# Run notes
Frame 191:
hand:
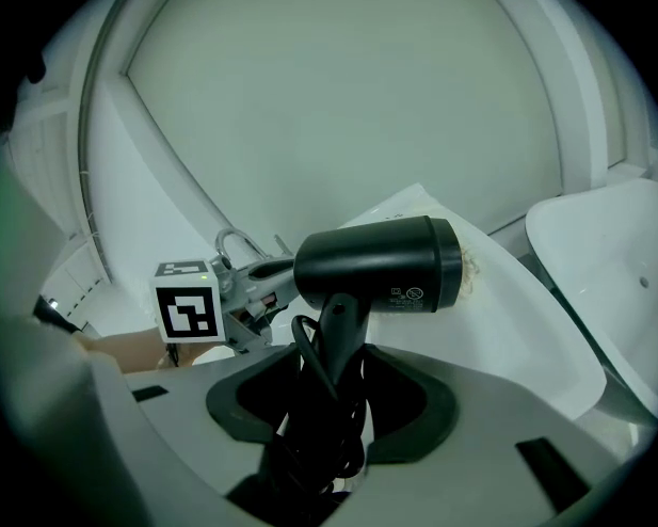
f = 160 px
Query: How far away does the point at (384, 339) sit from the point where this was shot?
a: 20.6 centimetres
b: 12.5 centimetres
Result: a
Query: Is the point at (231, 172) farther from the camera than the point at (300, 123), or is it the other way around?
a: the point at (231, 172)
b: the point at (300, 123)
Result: a
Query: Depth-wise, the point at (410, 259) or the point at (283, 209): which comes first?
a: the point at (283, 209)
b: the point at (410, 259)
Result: b
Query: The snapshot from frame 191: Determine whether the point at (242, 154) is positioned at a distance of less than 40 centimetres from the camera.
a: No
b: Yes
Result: a
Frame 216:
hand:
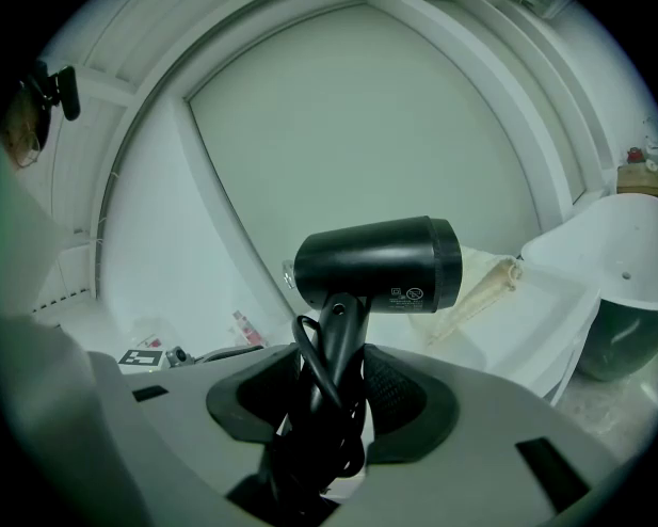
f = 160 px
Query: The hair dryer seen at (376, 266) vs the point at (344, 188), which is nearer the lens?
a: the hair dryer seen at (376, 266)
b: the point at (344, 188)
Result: a
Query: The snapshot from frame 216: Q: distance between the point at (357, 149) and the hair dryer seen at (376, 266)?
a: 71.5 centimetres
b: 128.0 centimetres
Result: a
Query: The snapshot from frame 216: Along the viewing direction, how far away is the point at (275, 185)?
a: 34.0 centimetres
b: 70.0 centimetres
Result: b
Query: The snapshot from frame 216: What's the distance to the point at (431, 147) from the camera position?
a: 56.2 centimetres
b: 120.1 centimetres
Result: a
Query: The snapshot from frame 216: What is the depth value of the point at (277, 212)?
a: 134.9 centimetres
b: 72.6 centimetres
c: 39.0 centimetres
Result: b
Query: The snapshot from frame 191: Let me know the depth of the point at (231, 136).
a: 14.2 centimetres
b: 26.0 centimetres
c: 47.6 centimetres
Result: c
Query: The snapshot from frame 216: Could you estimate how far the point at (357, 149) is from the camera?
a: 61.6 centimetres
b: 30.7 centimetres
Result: a
